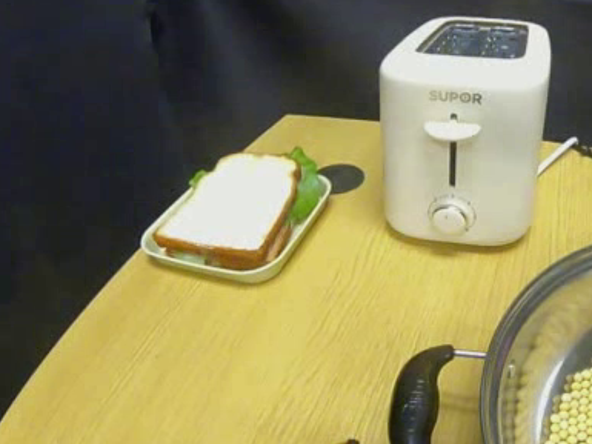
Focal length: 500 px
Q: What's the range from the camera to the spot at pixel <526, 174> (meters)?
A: Its depth is about 0.319 meters.
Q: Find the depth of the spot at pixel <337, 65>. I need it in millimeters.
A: Roughly 640 millimeters.
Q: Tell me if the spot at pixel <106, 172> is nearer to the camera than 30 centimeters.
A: No.
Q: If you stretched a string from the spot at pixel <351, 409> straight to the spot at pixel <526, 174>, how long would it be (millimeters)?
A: I get 218 millimeters.
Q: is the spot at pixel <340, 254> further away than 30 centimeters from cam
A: Yes.
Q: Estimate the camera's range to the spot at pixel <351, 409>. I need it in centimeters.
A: 27.2 centimeters or so.
